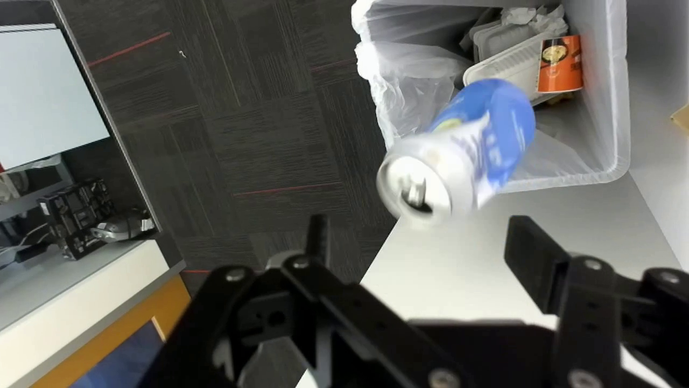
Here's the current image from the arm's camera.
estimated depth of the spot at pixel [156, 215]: 243.3 cm
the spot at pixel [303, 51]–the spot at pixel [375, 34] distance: 94.7 cm
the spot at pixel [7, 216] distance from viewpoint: 213.1 cm
